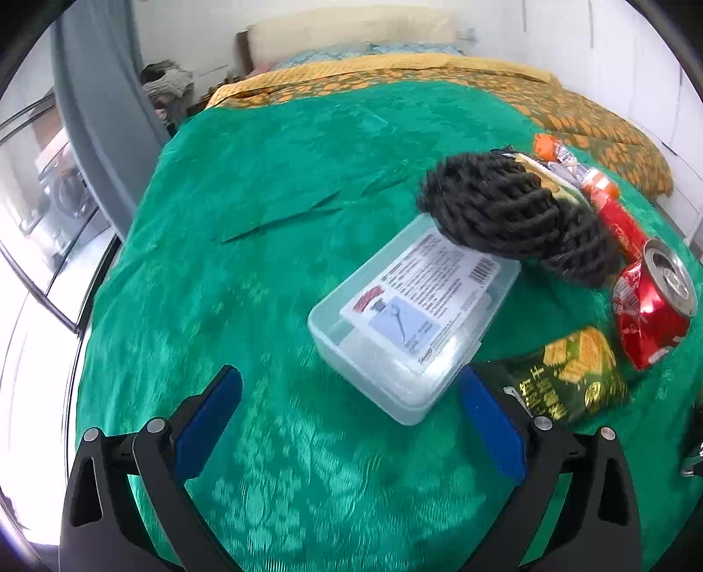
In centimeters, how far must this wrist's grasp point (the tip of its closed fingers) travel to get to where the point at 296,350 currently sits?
2.9

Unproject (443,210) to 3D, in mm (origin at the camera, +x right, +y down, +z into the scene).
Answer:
(38, -35, 105)

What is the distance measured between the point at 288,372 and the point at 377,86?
63.5 cm

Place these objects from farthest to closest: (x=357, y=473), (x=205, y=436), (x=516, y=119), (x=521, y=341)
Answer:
(x=516, y=119) > (x=521, y=341) > (x=357, y=473) > (x=205, y=436)

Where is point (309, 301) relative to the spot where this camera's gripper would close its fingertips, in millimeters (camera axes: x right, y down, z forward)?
(-23, -31, 20)

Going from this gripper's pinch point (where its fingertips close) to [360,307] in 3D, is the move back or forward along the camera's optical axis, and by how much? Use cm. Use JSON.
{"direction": "back", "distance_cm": 2.4}

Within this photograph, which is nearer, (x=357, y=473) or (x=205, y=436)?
(x=205, y=436)

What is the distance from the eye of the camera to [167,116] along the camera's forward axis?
1.256 metres

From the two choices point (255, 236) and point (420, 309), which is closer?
point (420, 309)

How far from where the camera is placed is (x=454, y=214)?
3.98 inches

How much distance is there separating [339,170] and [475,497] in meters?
0.266

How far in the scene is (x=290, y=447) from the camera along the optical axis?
0.103 meters

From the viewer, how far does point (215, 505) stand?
0.278 ft

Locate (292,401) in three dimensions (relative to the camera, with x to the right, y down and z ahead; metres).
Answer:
(-0.027, 0.050, 0.116)

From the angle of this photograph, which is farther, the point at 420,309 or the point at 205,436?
the point at 420,309

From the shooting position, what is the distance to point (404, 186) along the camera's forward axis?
21.0cm

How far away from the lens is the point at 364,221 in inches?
7.36

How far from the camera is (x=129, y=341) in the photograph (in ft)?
0.478

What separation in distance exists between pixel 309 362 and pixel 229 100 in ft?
2.655

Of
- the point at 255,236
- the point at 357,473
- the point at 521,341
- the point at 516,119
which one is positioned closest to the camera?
the point at 357,473

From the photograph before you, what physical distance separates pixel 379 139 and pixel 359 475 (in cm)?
32.0

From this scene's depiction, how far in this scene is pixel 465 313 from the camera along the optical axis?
0.102 meters

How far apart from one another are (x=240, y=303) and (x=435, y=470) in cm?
13.8

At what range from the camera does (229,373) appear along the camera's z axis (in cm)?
9.7

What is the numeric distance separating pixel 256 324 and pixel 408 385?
9.4cm

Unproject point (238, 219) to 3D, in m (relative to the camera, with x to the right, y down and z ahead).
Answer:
(-0.098, -0.065, 0.211)

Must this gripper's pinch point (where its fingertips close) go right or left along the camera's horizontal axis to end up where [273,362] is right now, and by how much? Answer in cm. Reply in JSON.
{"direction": "left", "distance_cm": 4.0}
